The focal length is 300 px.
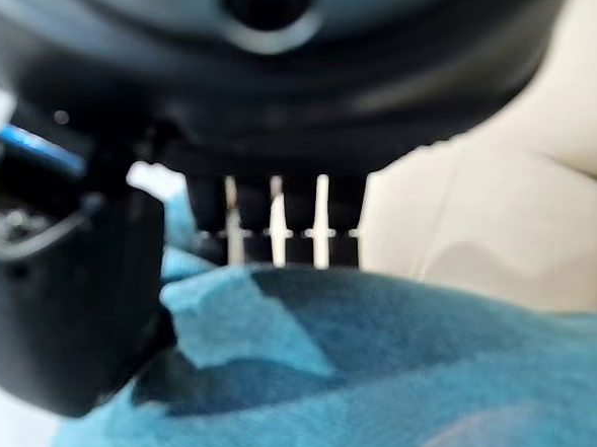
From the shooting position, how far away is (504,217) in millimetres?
301

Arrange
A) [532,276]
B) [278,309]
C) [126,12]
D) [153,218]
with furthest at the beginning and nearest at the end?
[532,276], [278,309], [153,218], [126,12]

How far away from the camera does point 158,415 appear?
0.079 m

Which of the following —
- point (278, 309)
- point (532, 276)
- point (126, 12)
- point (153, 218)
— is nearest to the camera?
point (126, 12)

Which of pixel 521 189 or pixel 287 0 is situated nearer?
pixel 287 0

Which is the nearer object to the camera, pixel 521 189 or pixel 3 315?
pixel 3 315

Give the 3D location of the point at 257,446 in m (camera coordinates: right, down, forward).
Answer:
(-0.010, 0.055, 0.073)

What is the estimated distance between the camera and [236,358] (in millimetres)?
90

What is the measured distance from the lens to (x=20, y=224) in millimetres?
50

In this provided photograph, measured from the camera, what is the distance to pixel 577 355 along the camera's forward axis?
0.091m

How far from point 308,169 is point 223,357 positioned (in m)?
0.061

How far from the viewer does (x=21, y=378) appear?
0.059 metres

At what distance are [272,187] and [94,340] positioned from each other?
0.071 metres

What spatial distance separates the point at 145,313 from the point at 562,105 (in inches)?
15.59

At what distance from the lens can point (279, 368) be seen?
0.088 m

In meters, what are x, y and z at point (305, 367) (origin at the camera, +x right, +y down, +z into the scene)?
(0.002, 0.042, 0.087)

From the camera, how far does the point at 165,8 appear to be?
0.141 ft

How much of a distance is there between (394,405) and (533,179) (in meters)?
0.319

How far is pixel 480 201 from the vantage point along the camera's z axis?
31.1cm

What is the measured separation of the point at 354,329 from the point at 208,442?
0.160 ft

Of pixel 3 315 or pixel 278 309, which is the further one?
pixel 278 309

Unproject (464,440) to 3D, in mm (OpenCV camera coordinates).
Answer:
(40, 52, 72)
